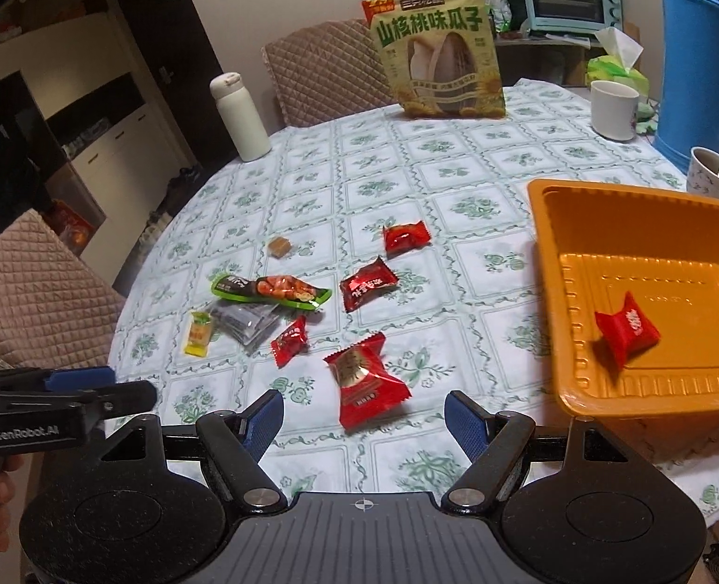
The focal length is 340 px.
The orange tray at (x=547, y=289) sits 19.6 cm from the camera.
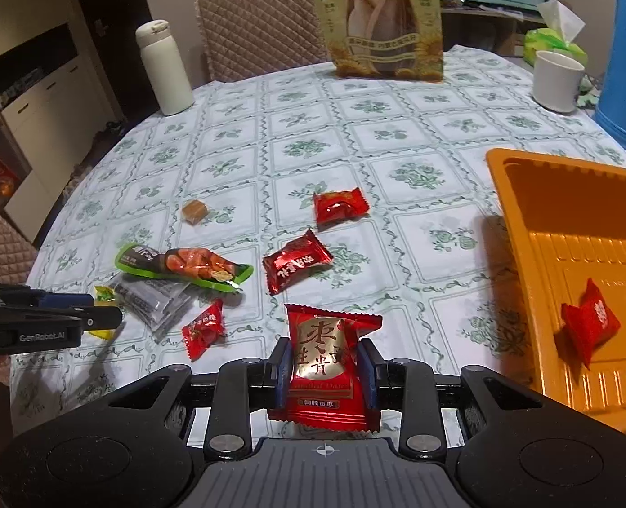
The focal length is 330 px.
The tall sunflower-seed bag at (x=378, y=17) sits 41.4 cm from the camera.
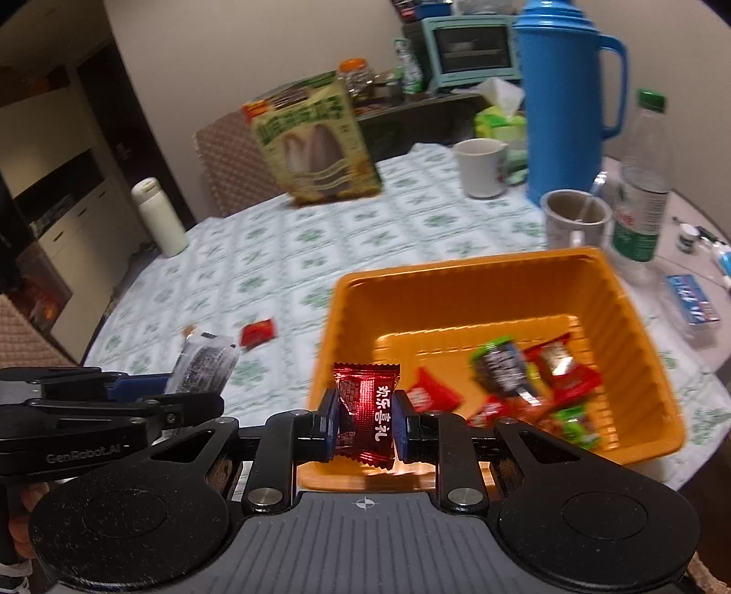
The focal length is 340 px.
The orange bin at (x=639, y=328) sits 20.8 cm from the camera.
